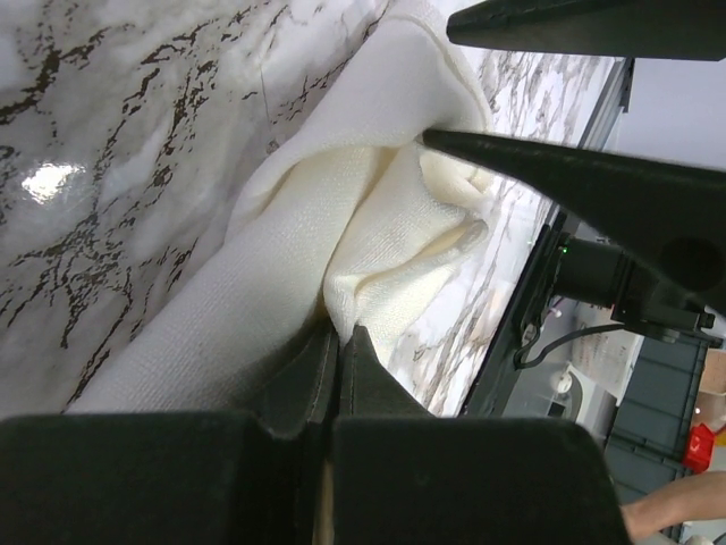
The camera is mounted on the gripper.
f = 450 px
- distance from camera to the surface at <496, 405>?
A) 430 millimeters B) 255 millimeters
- A) 430 millimeters
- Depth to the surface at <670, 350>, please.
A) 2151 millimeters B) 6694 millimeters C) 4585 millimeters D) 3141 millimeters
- A) 2151 millimeters
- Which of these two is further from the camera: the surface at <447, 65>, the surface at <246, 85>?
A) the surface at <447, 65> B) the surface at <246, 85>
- A) the surface at <447, 65>
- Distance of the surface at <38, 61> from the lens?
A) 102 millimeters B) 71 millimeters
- B) 71 millimeters
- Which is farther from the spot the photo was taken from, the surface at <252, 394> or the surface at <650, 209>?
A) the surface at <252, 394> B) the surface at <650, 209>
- A) the surface at <252, 394>
